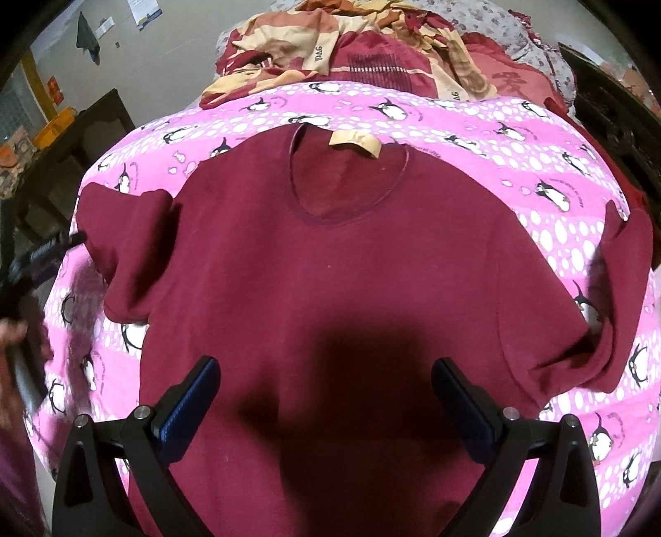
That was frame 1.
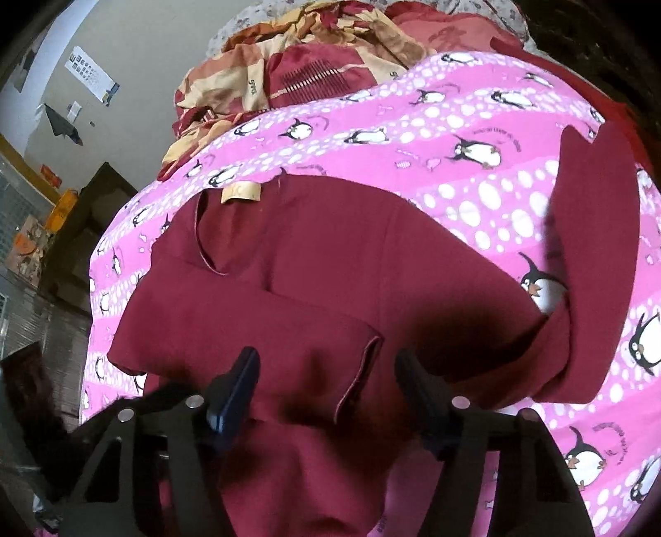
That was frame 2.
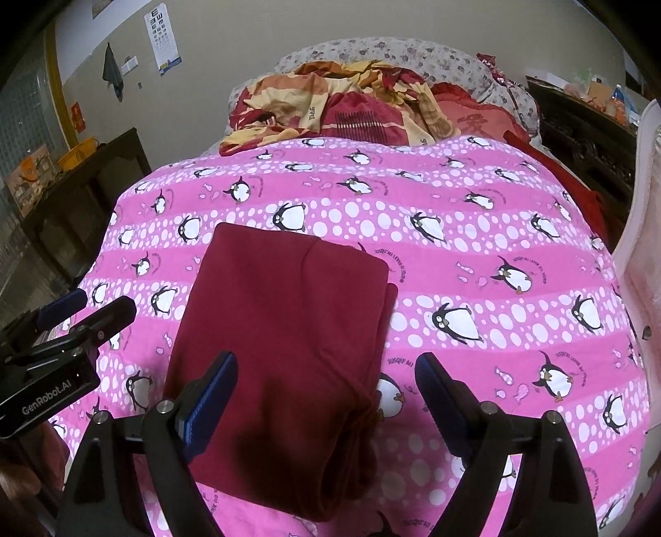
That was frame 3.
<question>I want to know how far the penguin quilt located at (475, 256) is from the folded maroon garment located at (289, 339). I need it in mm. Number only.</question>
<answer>262</answer>
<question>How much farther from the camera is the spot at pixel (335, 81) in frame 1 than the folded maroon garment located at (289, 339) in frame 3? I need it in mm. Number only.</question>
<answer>160</answer>
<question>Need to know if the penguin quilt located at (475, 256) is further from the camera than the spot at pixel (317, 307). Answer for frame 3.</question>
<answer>yes</answer>
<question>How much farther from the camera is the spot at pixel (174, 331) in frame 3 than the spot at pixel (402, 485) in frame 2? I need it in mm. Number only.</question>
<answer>162</answer>
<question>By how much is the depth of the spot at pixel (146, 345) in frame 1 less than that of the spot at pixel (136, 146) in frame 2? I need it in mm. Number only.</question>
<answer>888</answer>
